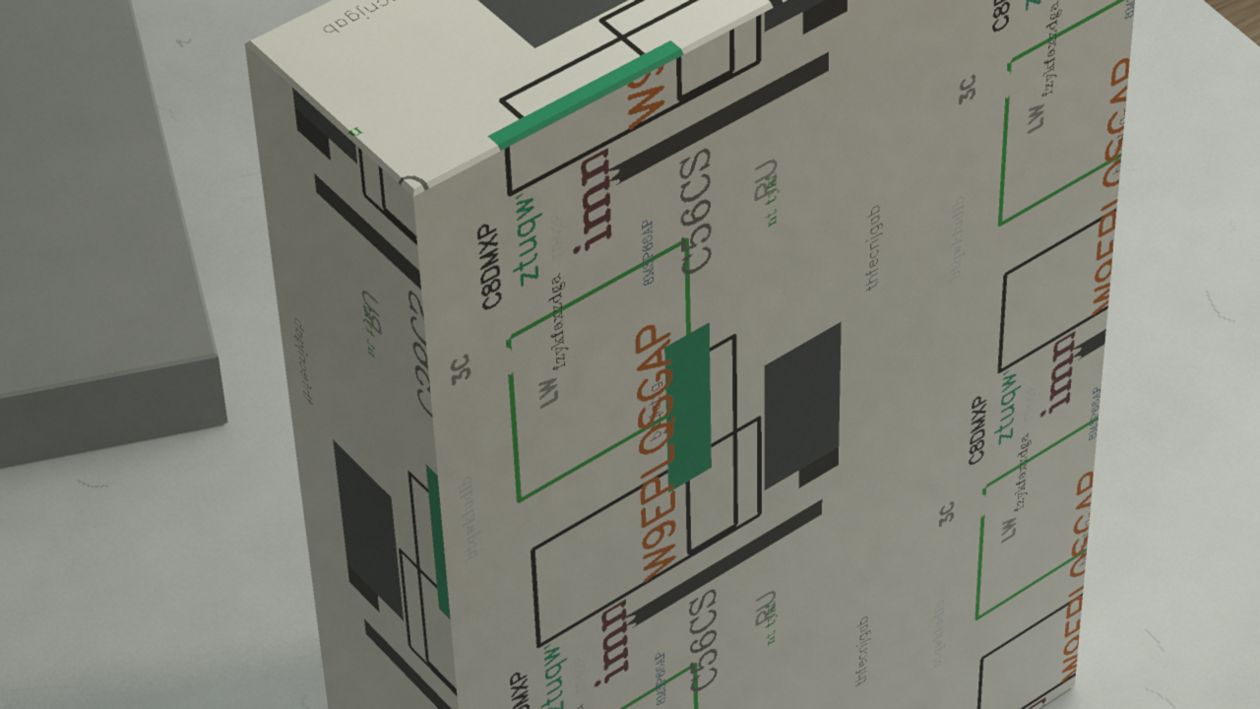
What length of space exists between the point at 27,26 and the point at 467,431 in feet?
1.28

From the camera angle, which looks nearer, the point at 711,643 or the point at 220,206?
the point at 711,643

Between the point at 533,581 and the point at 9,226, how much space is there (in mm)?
300

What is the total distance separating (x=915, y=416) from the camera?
79.7cm

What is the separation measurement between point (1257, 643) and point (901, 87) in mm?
246

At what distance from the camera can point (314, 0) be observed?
3.600ft

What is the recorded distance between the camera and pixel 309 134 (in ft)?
2.23

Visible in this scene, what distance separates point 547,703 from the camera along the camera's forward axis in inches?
30.36

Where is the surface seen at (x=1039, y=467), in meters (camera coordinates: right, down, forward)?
(0.090, 0.025, 0.841)

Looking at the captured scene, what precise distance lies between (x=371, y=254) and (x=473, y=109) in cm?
3.4

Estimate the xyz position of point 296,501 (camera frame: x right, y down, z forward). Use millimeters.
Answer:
(-83, 37, 959)

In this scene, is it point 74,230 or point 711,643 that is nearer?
point 711,643

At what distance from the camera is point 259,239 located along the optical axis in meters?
1.03

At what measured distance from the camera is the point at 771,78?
2.299 feet

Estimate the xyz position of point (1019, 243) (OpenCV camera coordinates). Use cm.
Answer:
(8.0, -2.3, 78.5)

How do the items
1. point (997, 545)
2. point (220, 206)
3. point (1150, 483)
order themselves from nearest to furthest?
1. point (997, 545)
2. point (1150, 483)
3. point (220, 206)

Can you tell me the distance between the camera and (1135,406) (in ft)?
3.20

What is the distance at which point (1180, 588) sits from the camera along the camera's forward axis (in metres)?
0.93

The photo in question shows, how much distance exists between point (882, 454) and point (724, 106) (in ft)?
0.41

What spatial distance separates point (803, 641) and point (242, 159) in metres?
0.29

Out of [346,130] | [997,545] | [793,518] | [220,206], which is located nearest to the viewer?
[346,130]

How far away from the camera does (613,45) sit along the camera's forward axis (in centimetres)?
68.2
